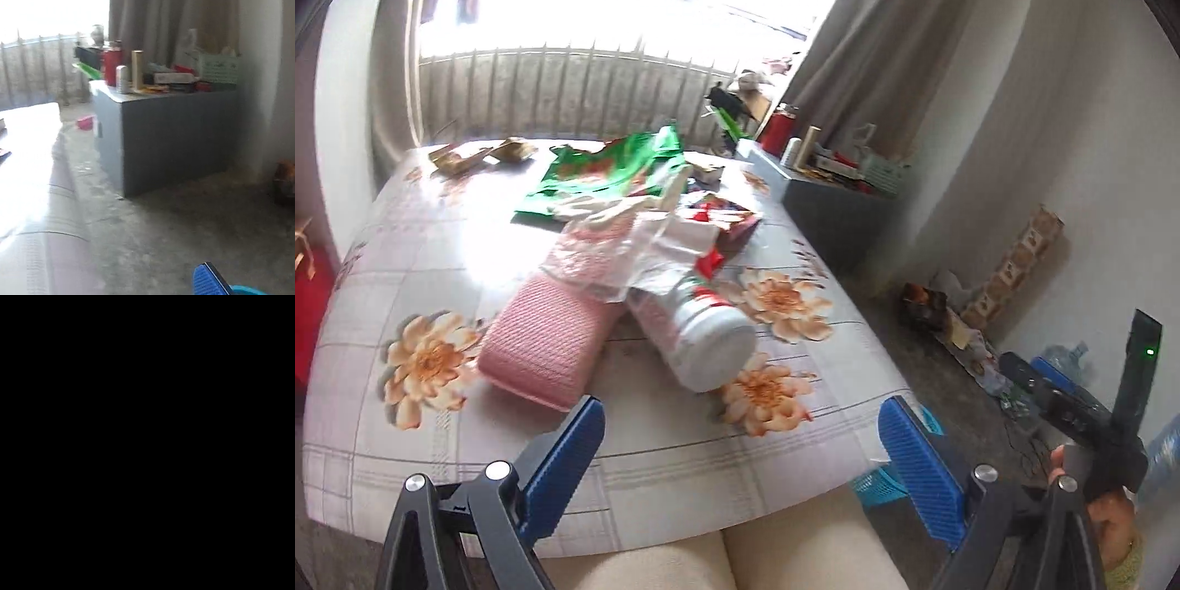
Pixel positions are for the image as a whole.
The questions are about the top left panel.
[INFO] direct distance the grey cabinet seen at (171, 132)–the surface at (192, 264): 19.2 inches
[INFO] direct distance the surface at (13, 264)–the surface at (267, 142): 45.8 inches
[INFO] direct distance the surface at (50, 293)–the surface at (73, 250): 2.5 inches
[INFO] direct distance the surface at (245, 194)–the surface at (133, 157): 20.9 inches
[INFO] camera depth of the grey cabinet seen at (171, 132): 41.2 inches
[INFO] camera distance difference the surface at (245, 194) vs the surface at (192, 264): 13.7 inches
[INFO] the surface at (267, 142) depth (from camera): 45.7 inches
